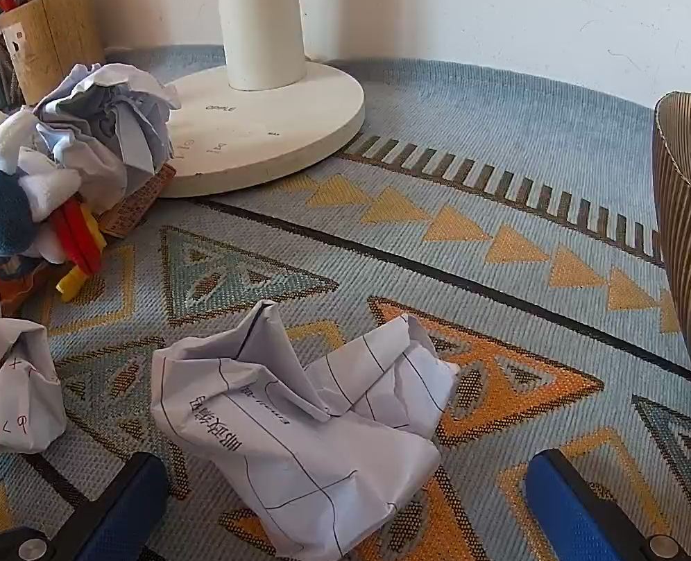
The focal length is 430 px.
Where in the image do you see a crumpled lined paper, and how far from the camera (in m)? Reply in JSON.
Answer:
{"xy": [297, 432], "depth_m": 0.084}

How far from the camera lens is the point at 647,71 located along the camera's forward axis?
0.583ft

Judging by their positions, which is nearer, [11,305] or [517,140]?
[11,305]

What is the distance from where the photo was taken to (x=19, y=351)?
0.094 m

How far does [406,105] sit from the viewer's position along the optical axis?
23.9 centimetres

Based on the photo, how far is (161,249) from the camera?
158 millimetres

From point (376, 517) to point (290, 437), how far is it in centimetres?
2.5

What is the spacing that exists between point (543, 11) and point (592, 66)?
0.136ft

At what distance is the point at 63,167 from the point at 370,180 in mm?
123

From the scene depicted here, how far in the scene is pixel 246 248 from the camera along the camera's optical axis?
6.16 inches

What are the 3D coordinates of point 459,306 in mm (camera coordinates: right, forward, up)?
(37, 136, -8)

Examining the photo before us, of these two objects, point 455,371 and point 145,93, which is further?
point 145,93

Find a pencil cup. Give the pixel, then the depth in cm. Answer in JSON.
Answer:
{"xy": [47, 28], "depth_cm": 24.9}

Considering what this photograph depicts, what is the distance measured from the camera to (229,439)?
0.261 feet

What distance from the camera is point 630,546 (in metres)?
0.055

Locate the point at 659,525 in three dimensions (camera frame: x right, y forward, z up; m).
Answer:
(0.090, 0.082, -0.065)

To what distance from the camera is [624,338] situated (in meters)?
0.127

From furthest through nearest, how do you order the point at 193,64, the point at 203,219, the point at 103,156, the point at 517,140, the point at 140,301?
the point at 193,64 > the point at 517,140 > the point at 203,219 > the point at 140,301 > the point at 103,156

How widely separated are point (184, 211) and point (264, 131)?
0.053 m
